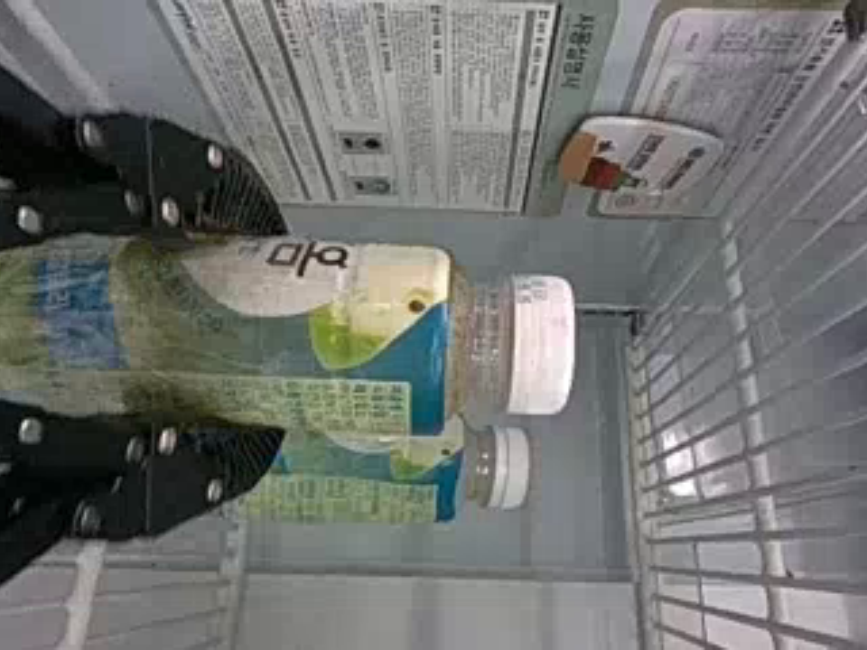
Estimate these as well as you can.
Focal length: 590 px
Operator: What would the white cap measure tip to tip? In mm, please. Number only.
Robot: 37
Operator: Find the true width of the white cap. In mm, please. Number only.
Robot: 15
Operator: i need the depth for the white cap
In mm, please. Number only.
Robot: 150
